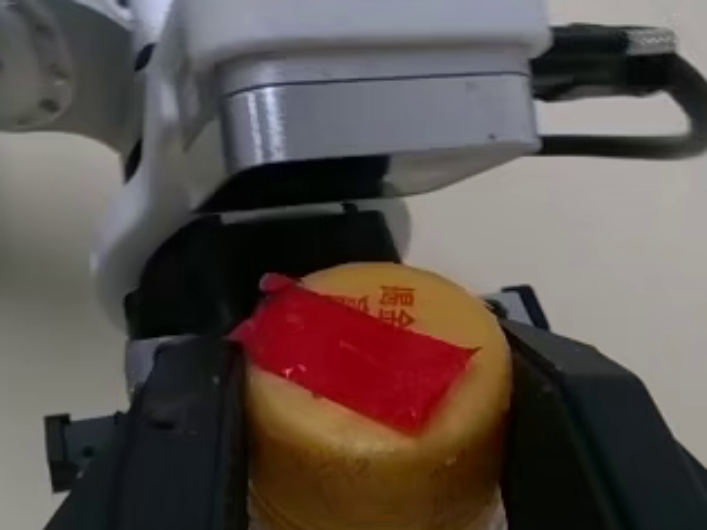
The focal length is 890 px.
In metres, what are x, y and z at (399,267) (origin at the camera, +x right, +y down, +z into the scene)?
(0.005, 0.000, 0.096)

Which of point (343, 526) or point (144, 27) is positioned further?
point (144, 27)

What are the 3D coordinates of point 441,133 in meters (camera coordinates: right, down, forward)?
(0.010, -0.016, 0.105)

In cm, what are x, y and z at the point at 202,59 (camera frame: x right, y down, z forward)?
(-1.7, -2.3, 9.7)

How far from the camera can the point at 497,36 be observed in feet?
0.35

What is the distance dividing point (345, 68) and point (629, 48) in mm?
57

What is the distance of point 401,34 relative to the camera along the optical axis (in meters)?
0.10

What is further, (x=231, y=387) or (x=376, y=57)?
(x=376, y=57)

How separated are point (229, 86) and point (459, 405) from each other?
44 millimetres

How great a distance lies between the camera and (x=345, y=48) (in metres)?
0.10

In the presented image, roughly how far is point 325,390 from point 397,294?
0.01m

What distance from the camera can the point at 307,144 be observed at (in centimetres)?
9.9

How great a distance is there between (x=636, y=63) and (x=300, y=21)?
0.06 metres

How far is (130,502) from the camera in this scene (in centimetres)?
6.6

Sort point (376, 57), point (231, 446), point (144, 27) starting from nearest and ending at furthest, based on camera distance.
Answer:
point (231, 446)
point (376, 57)
point (144, 27)

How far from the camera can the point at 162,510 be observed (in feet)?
0.21

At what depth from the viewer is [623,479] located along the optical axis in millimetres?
70

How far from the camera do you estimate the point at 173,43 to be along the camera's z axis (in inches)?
4.25

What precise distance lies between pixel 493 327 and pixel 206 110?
0.04 m

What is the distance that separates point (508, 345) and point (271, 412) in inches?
1.00

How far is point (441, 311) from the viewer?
0.09 m

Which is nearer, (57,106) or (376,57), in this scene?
(376,57)

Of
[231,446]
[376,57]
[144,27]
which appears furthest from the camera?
[144,27]
